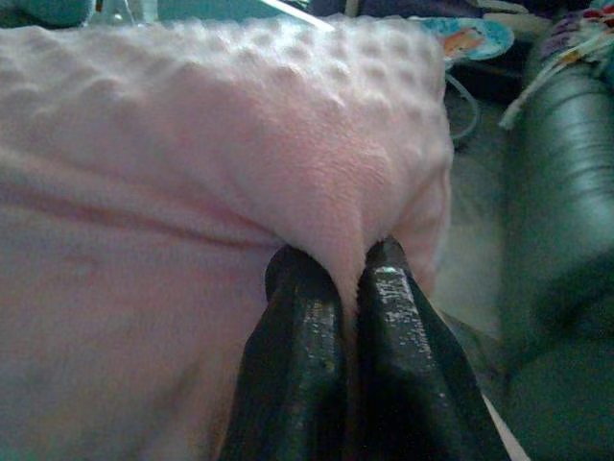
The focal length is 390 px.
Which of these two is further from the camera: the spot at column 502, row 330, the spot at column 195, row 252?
The spot at column 502, row 330.

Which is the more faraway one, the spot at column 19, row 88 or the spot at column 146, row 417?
The spot at column 19, row 88.

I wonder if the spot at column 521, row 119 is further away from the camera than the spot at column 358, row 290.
Yep.

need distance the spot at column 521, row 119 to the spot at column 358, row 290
48.6 inches.

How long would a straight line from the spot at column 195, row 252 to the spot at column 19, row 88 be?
2.9 inches.

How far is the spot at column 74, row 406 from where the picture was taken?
3.4 inches.

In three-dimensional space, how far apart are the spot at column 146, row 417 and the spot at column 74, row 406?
0.6 inches.

